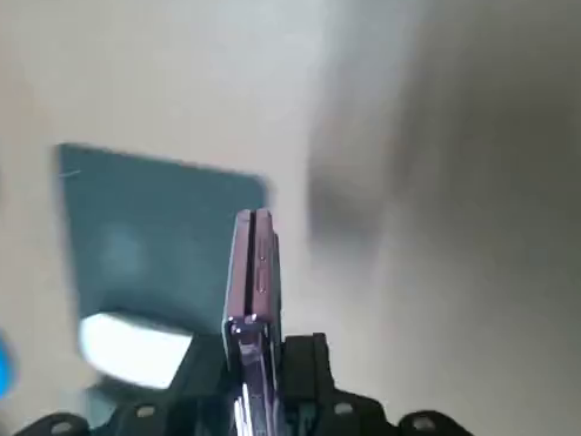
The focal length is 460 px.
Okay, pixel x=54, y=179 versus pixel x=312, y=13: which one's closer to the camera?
Pixel x=312, y=13
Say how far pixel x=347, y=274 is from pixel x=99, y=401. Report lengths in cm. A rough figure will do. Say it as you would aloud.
Twenty-seven centimetres
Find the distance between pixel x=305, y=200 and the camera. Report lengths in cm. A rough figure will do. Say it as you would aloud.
Thirty-one centimetres
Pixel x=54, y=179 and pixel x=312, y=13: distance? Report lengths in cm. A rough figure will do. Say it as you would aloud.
Twenty-two centimetres
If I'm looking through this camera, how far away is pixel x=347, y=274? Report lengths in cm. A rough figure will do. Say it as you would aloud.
Thirty-three centimetres
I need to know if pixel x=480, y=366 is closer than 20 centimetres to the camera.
No
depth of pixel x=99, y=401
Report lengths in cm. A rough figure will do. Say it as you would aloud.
Forty-one centimetres
